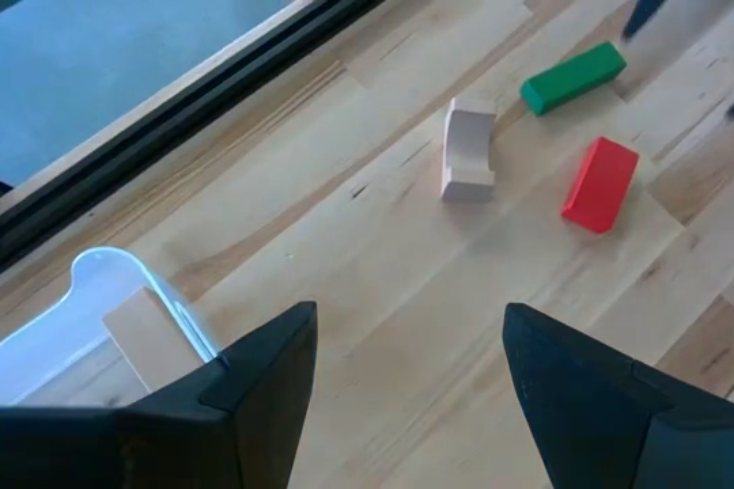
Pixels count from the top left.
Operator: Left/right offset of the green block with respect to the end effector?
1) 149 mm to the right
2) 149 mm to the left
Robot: 1) 149 mm to the right
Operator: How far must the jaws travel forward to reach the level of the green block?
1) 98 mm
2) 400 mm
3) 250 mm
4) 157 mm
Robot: 3) 250 mm
